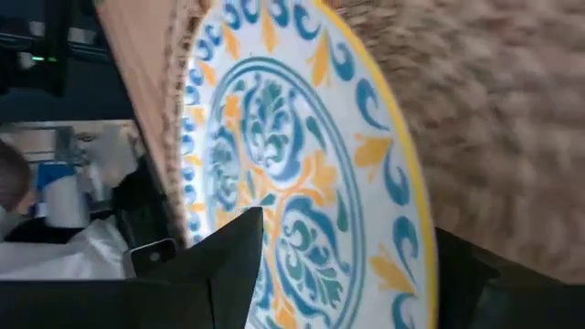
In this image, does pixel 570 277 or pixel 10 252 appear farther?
pixel 10 252

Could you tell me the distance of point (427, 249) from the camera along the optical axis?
76 millimetres

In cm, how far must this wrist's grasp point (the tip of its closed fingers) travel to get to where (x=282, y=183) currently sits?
5.1

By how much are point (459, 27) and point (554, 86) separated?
34mm

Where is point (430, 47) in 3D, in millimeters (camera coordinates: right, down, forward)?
(50, -43, 108)

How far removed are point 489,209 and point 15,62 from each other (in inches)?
27.65

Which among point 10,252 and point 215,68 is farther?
point 10,252

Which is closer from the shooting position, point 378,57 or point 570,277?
point 570,277

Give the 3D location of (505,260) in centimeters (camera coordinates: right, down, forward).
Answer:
(4.8, 2.1, 6.6)

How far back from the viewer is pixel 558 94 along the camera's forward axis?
3.39 inches

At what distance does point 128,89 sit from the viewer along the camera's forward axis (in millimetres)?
329

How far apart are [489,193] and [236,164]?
13.5 centimetres

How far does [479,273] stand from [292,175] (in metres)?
0.10

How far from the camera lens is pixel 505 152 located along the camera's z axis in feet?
0.32

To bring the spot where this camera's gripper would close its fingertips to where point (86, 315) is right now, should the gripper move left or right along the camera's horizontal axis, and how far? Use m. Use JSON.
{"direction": "left", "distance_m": 0.035}

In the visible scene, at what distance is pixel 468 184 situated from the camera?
4.13 inches

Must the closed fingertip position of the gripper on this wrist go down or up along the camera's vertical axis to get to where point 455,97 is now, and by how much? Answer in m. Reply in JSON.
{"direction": "up", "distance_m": 0.043}

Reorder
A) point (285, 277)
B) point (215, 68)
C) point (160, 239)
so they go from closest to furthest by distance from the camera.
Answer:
1. point (285, 277)
2. point (215, 68)
3. point (160, 239)

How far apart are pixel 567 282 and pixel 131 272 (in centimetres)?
27.3

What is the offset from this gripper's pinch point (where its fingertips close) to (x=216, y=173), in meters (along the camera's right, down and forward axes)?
(-0.064, -0.013, 0.095)

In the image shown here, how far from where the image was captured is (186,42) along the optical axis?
0.23m

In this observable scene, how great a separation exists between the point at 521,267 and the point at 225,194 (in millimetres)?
165

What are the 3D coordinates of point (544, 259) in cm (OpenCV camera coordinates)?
(7.9, 2.9, 9.3)

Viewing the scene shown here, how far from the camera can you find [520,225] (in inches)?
3.77

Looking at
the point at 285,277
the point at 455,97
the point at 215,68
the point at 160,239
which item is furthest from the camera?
the point at 160,239

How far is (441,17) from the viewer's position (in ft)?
0.34

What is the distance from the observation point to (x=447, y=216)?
0.364 feet
